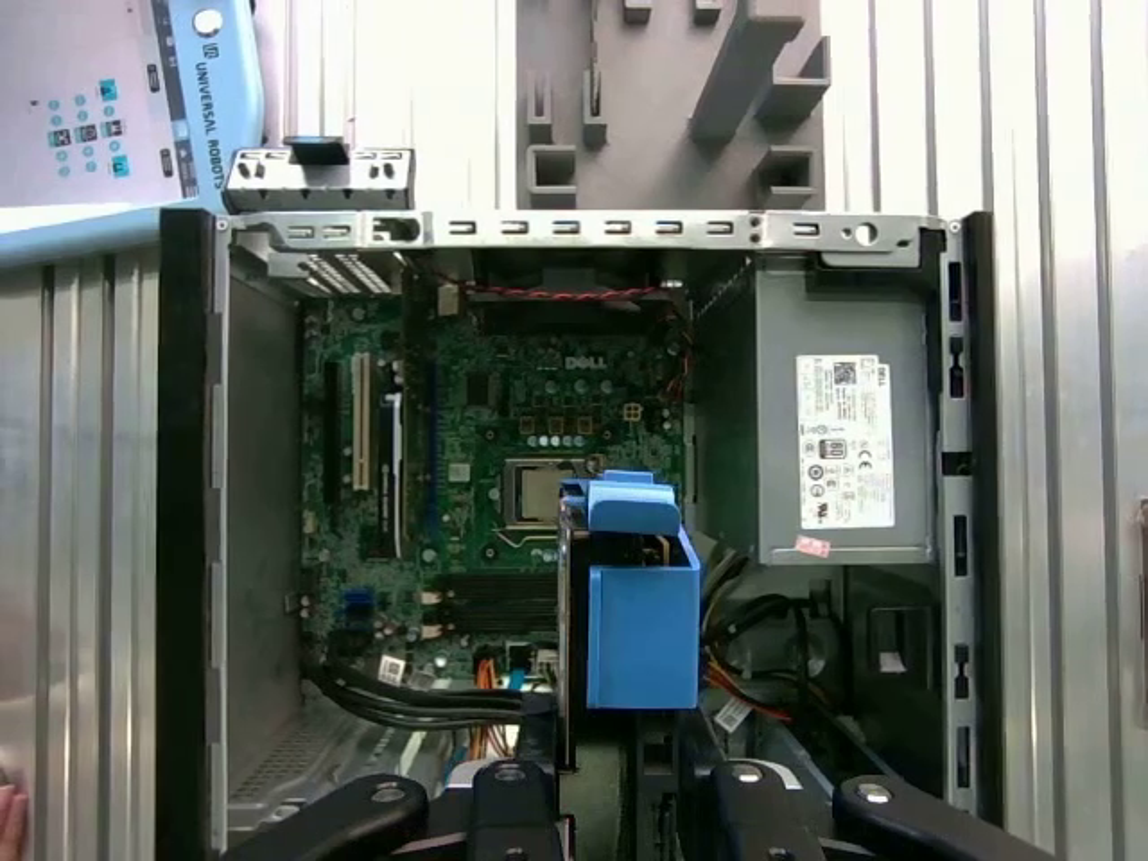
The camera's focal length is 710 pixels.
Along its longest axis, the white label at (843,431) measures 77 mm.
The breadth of the white label at (843,431) is about 42 mm.
The camera sees the green motherboard at (485,451) at a depth of 452 mm.
Of the blue block at (643,619) and the white label at (843,431), the one with the larger depth is the white label.
